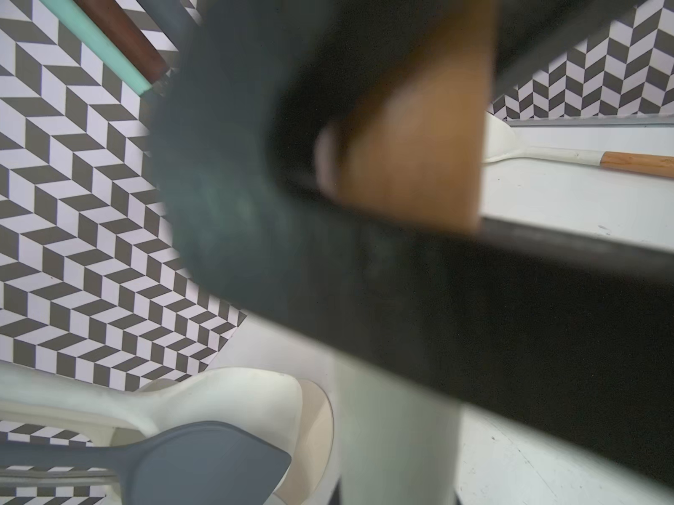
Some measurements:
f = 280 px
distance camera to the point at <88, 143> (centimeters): 38
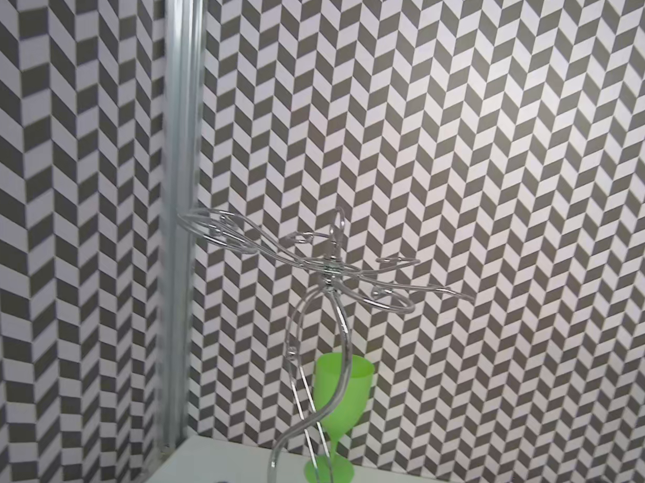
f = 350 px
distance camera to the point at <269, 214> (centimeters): 55
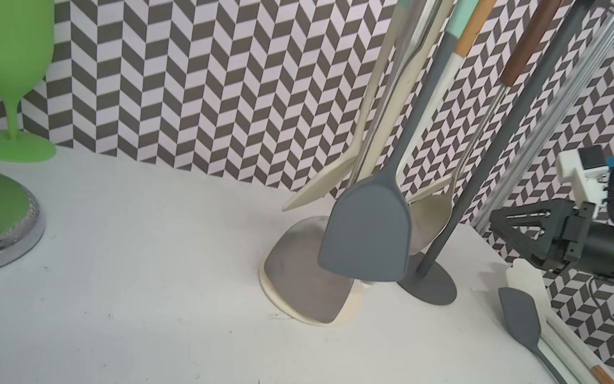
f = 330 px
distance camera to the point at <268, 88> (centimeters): 54
